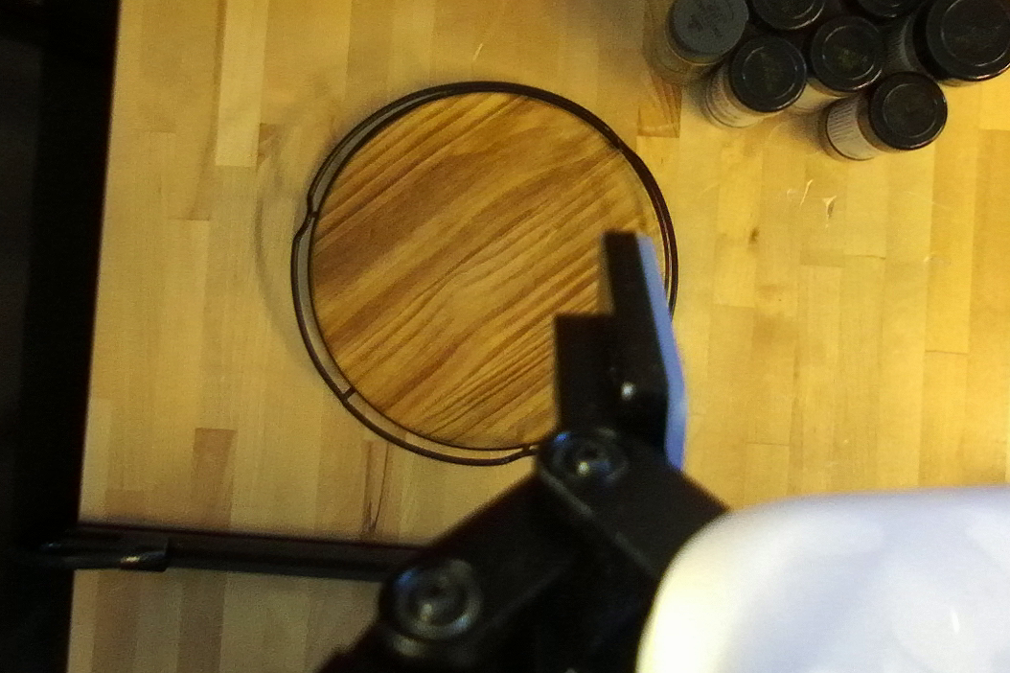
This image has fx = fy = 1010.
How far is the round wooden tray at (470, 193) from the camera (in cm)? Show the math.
Physical span ≈ 24.5 cm
Opposite edges: (341, 400), (598, 119)
Span in pixels = √((598 − 341)² + (400 − 119)²) = 381 px
Depth = focal length × physical span / span in pixels = 1010 × 24.5 / 381 = 64.9 cm
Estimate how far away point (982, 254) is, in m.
0.666
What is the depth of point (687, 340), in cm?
66.8
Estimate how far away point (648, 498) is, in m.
0.100
